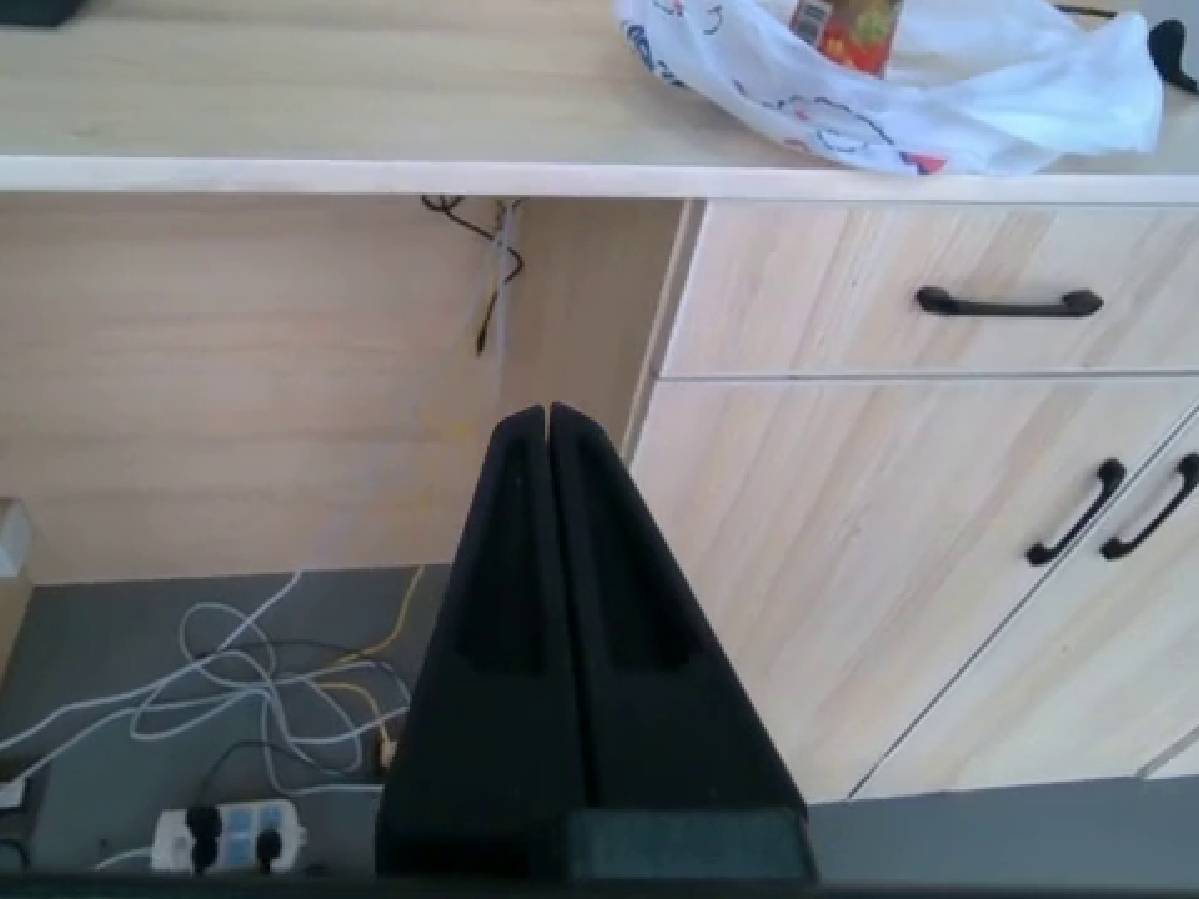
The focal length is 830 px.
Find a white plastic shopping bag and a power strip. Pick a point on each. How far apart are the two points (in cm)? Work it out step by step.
White plastic shopping bag: at (990, 101), depth ~ 40.1 cm
Power strip: at (231, 825), depth ~ 105.4 cm
Gap across the image ~ 84.9 cm
Depth gap = 105.4 - 40.1 = 65.3 cm
Straight-line distance = sqrt(gap across the image**2 + depth gap**2) = sqrt(84.9**2 + 65.3**2) = 107.1 cm
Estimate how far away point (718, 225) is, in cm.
46.5
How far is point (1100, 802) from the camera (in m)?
1.148
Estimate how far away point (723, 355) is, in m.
0.533
